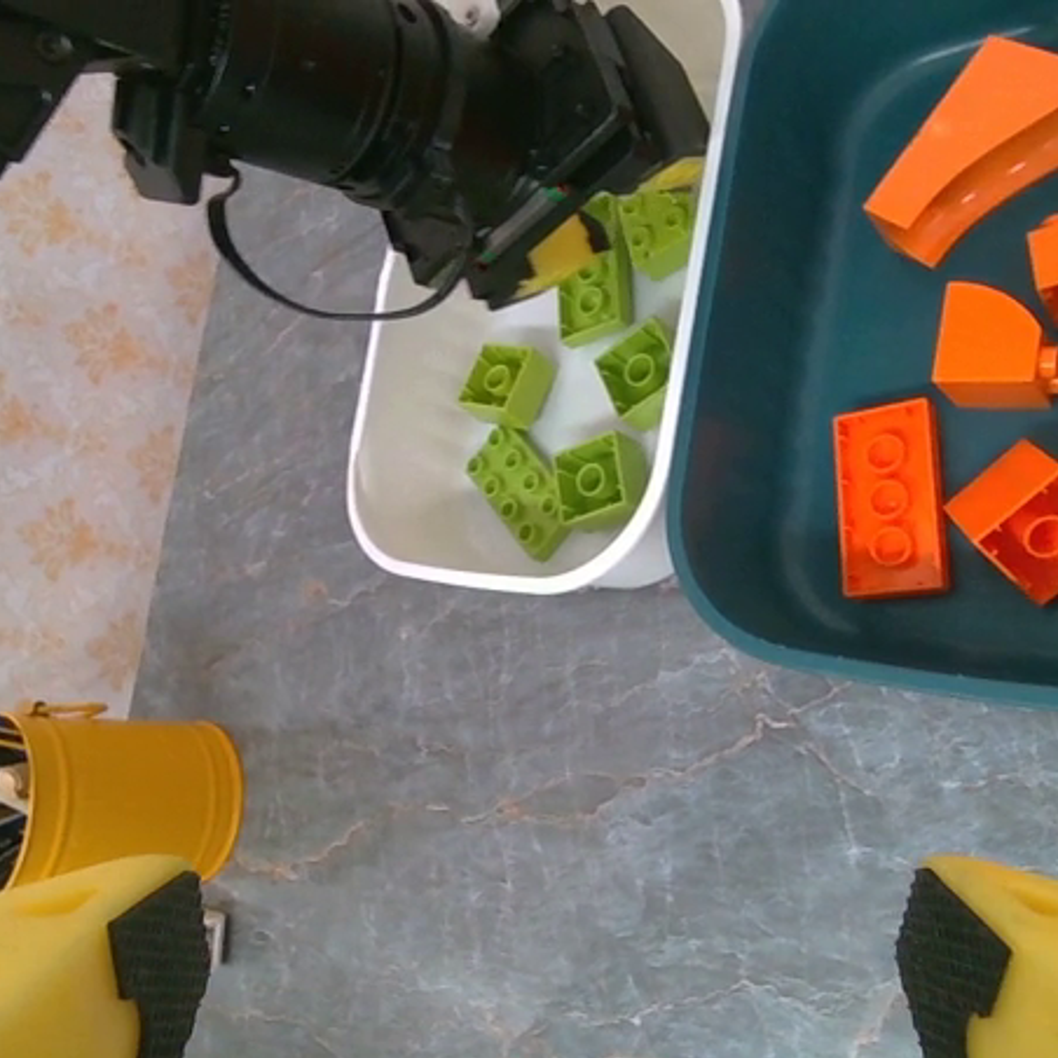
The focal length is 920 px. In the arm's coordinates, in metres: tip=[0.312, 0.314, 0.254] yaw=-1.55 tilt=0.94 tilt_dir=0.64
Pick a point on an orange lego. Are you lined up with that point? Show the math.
Orange lego: at (1010, 122)
Spot straight below the gripper: (1047, 830)
Error right in the picture: about 0.025 m, ignoring height (the point only appears left of the landing spot because of the viewpoint)
Error up in the picture: about 0.211 m
Picture right, in the arm's axes = (cos(yaw), sin(yaw)) = (cos(-1.55), sin(-1.55)) = (0.021, -1.000)
Picture up, in the arm's axes = (-sin(yaw), cos(yaw)) = (1.000, 0.021)
Move = error right * picture right + error up * picture up = 0.025 * (0.021, -1.000) + 0.211 * (1.000, 0.021) = (0.212, -0.021) m
New position = tip + move = (0.312, 0.314) + (0.212, -0.021) = (0.524, 0.293) m
Length of the move = sqrt(0.212^2 + (-0.021)^2) = 0.213 m
Lined up (within 0.02 m)? 0.213 >= 0.02, so no
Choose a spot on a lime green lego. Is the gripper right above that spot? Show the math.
Lime green lego: at (509, 469)
Spot straight below the gripper: (1047, 830)
Error right in the picture: about -0.193 m
Error up in the picture: about 0.152 m
Picture right, in the arm's axes = (cos(yaw), sin(yaw)) = (cos(-1.55), sin(-1.55)) = (0.021, -1.000)
Picture up, in the arm's axes = (-sin(yaw), cos(yaw)) = (1.000, 0.021)
Move = error right * picture right + error up * picture up = -0.193 * (0.021, -1.000) + 0.152 * (1.000, 0.021) = (0.148, 0.196) m
New position = tip + move = (0.312, 0.314) + (0.148, 0.196) = (0.460, 0.510) m
Length of the move = sqrt(0.148^2 + 0.196^2) = 0.246 m
Lined up (within 0.02 m)? 0.246 >= 0.02, so no
